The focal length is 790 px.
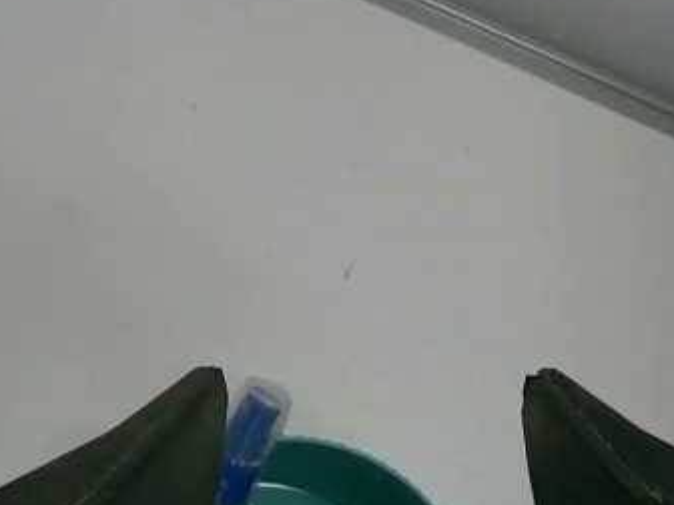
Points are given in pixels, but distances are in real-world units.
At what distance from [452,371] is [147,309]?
0.556ft

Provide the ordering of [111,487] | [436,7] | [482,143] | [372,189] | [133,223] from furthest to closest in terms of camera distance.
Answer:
[436,7] → [482,143] → [372,189] → [133,223] → [111,487]

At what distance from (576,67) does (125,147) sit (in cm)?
36.3

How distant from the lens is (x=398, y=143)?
50.9 centimetres

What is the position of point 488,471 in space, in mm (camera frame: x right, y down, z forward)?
(82, 119, 420)

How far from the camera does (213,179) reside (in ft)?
1.49

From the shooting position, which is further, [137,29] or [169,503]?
[137,29]

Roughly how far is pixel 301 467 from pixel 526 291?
8.90 inches

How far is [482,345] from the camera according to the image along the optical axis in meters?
0.46

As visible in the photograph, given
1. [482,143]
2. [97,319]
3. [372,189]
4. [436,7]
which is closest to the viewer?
[97,319]

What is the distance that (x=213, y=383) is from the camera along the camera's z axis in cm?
13.8

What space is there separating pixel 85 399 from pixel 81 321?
40 mm

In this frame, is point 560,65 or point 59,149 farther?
point 560,65

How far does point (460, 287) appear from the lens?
0.47m

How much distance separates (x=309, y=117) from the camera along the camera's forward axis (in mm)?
497

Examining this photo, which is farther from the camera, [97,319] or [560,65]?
[560,65]

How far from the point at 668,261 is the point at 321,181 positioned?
25.0 centimetres

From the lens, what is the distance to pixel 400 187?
1.618 ft

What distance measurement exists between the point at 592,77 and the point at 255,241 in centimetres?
33.3

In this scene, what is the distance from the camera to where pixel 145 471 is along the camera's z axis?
0.10 m

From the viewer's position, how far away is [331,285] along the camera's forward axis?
445 millimetres

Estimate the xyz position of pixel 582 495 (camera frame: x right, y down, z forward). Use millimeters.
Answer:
(33, 33, 103)

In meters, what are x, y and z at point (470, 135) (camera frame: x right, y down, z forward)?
(0.091, -0.079, 0.532)
